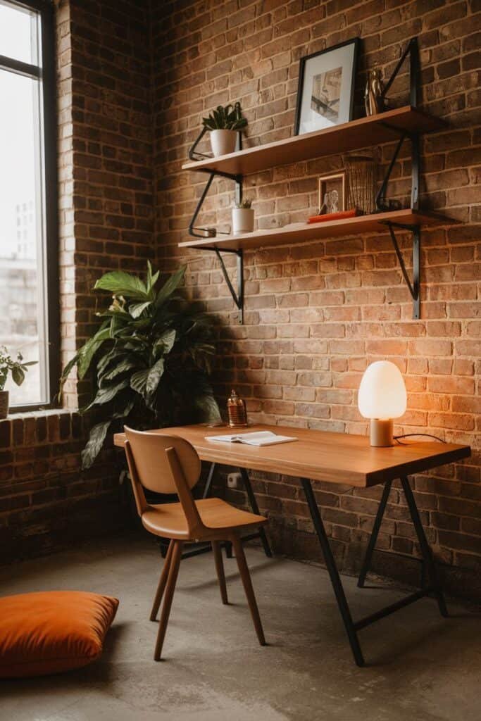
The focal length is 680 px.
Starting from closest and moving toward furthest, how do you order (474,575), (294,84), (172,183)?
1. (474,575)
2. (294,84)
3. (172,183)

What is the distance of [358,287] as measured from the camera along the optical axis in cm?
331

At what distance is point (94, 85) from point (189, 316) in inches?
59.5

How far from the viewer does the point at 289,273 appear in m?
3.63

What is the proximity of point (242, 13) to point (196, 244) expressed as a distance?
52.2 inches

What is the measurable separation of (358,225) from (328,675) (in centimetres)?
186

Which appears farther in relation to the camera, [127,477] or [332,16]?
[127,477]

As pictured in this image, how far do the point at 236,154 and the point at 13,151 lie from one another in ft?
4.54

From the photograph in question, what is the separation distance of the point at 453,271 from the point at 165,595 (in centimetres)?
178

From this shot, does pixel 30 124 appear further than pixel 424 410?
Yes

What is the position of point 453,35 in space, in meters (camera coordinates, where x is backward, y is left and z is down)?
(-2.91, -0.91, -1.39)

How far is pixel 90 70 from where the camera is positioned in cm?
405

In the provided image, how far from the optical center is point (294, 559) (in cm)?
360

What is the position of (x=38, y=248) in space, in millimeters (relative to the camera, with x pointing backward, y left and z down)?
(-4031, 1193, -663)

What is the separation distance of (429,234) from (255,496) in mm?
1735

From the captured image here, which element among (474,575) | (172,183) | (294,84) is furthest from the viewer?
(172,183)

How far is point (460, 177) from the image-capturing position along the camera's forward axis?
292 cm

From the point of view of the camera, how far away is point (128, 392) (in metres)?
3.80

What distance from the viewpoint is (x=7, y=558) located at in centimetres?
360

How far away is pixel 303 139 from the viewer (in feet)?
10.3

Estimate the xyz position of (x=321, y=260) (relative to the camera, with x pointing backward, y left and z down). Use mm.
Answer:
(-3479, -413, -508)

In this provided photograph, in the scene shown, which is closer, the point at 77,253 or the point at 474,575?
the point at 474,575

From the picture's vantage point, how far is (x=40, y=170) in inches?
159
